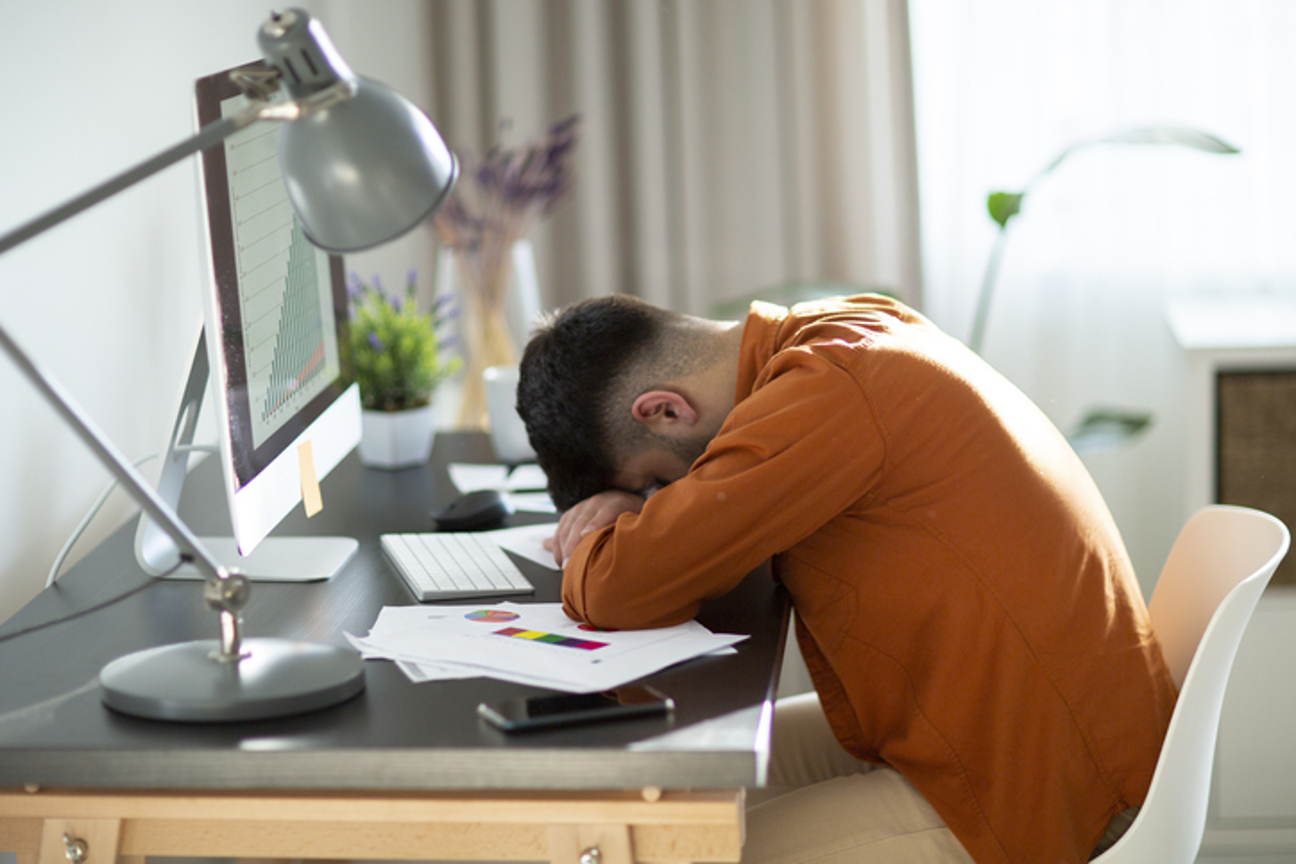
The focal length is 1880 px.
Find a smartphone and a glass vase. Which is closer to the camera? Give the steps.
Smartphone: pixel (577, 709), depth ≈ 141.3 cm
Glass vase: pixel (491, 317), depth ≈ 279.2 cm
Depths: 141.3 < 279.2
Closer to the camera: smartphone
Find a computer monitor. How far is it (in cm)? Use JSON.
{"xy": [262, 362], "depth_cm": 167.1}
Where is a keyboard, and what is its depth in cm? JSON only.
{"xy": [453, 566], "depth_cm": 178.5}
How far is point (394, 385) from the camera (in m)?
2.287
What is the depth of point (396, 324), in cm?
229.2
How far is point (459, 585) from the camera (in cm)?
171.9
